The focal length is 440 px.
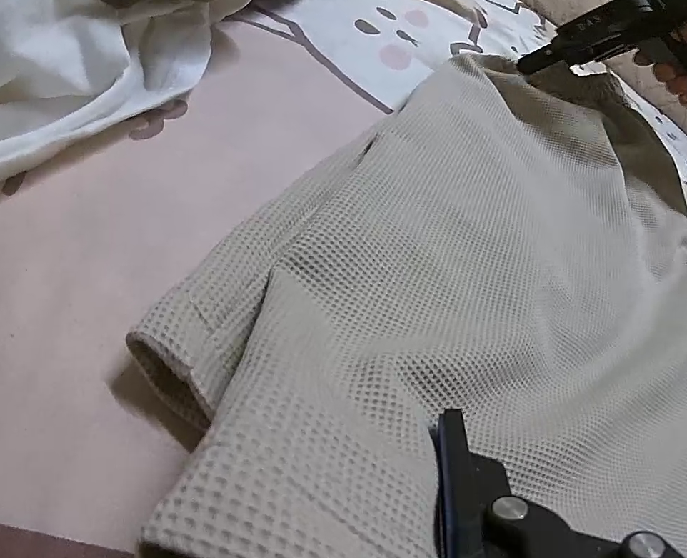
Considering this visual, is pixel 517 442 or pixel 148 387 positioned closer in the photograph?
pixel 148 387

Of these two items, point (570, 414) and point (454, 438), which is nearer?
point (454, 438)

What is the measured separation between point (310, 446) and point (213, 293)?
48 millimetres

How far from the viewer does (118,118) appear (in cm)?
14.6

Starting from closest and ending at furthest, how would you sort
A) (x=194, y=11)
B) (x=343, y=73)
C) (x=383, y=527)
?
(x=383, y=527) < (x=194, y=11) < (x=343, y=73)

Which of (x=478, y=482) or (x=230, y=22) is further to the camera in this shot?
(x=230, y=22)

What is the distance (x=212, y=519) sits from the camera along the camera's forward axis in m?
0.052

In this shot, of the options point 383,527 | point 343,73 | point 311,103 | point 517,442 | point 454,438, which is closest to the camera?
point 383,527

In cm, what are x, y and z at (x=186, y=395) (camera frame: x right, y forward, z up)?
(-3.8, 9.7, -2.6)

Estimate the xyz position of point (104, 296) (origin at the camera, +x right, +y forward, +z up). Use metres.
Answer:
(-0.068, 0.111, -0.004)

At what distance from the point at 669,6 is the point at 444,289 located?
31.4 cm

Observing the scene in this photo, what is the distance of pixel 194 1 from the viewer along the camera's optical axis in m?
0.156

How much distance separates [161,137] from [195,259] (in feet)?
0.213

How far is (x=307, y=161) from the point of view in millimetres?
193

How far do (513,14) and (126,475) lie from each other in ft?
3.128

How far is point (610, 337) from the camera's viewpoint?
17.4 cm

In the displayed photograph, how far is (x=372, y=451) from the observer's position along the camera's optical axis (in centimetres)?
8.0

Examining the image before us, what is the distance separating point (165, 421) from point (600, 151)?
339 millimetres

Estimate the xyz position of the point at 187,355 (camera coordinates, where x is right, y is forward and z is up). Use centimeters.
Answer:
(-3.4, 9.0, -1.6)

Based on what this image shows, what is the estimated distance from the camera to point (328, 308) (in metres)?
0.119

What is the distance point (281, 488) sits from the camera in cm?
6.1

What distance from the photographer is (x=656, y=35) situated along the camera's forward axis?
0.248m

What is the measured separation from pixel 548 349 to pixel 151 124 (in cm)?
18.4
